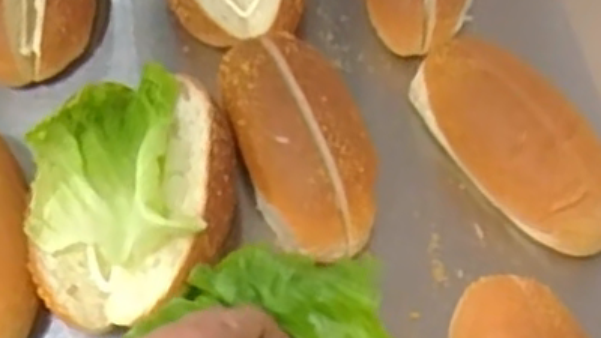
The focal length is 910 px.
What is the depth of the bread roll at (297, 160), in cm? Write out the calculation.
Endpoints: (270, 32), (348, 255)
True size ≈ 13.9 cm
Apparent size = √((348 - 270)² + (255 - 32)²) = 236 px
Distance from the camera = focal length · true size / apparent size = 910 · 13.9 / 236 = 53.6 cm
